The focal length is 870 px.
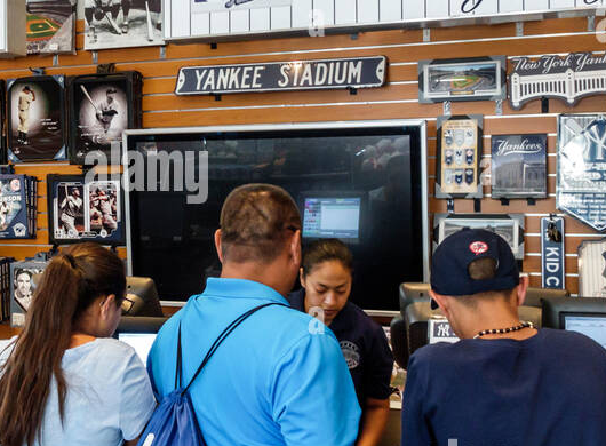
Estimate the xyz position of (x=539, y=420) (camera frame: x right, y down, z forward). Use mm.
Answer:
(456, 392, 1830)

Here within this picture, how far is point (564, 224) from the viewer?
453 centimetres

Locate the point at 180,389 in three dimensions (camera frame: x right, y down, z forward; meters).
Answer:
(-0.28, 0.38, 1.95)

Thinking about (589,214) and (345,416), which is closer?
(345,416)

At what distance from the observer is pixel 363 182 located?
15.0 feet

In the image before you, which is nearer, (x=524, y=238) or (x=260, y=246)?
(x=260, y=246)

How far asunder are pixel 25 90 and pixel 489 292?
3849 mm

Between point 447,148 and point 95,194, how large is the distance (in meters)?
1.98

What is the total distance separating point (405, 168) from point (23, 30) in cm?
223

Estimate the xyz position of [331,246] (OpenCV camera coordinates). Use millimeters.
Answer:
(90, 85, 3174)

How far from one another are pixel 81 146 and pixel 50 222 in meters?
0.50

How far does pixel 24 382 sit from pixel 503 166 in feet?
10.2

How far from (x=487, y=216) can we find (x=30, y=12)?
2844 mm

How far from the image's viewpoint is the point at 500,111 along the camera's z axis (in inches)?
180

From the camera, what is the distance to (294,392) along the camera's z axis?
1.81m

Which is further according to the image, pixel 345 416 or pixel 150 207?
pixel 150 207

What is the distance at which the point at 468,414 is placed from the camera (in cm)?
187

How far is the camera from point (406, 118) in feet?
15.3

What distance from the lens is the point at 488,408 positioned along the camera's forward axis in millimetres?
1851

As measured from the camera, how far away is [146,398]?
205 cm

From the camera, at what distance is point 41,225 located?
5087 millimetres
